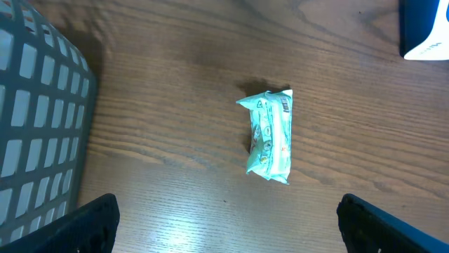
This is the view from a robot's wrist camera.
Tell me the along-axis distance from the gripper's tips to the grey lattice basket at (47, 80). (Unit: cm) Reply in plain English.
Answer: 11.5 centimetres along the approach axis.
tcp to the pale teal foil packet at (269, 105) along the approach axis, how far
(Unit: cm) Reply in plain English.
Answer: About 19.6 centimetres, forward only.
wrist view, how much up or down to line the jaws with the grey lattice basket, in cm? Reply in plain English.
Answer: Offset is 2.4 centimetres up.
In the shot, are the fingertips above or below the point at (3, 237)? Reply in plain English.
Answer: In the shot, the fingertips are above the point at (3, 237).
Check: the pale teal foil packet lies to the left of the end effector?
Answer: no
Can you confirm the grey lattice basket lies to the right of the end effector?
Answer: no
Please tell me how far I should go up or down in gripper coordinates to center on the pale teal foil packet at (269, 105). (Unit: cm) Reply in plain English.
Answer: Shift 2.8 centimetres down.
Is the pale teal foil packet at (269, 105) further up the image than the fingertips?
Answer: Yes.
